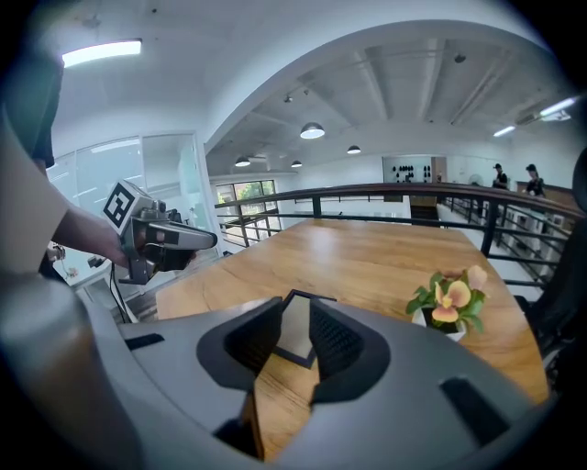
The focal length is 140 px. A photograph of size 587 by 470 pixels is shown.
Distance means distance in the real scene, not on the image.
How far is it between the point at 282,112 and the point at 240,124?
4.023 feet

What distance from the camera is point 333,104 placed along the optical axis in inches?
114.60

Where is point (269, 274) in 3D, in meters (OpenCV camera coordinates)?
(-0.082, 0.138, 0.421)

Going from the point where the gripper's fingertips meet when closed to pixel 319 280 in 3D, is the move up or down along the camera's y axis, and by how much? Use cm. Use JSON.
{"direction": "down", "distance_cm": 8.3}

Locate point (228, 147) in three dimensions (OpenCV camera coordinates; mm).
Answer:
(-2239, -2835, 3994)

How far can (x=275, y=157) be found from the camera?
5292 millimetres

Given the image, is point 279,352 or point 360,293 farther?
point 360,293

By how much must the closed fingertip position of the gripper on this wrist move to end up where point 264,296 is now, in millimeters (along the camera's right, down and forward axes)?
(-71, 113, 224)

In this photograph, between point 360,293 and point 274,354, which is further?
point 360,293

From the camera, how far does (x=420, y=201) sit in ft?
12.979

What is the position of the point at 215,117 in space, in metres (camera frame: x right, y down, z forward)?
(-1.220, -1.762, 1.596)

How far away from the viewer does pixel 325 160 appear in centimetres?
543.2

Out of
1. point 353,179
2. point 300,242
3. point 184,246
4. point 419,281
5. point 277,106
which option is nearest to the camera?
point 184,246

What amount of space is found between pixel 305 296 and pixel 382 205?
577.4 cm

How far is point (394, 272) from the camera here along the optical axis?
1.106ft

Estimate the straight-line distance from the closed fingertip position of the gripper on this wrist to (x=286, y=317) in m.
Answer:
0.194

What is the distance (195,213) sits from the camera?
8.590ft

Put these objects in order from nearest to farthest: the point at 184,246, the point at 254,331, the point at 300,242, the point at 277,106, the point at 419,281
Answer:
the point at 254,331 → the point at 184,246 → the point at 419,281 → the point at 300,242 → the point at 277,106

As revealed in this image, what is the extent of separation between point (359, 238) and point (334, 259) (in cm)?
21.6

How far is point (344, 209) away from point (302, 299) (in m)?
6.005

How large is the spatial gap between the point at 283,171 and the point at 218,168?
8.663ft

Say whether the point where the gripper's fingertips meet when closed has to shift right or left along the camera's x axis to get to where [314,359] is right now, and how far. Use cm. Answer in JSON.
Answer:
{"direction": "right", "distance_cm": 3.7}

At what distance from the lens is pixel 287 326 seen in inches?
9.26

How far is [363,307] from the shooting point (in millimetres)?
256

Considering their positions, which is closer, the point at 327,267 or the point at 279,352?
the point at 279,352

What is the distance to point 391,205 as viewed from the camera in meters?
4.583

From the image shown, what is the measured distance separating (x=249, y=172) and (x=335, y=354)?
559.2 cm
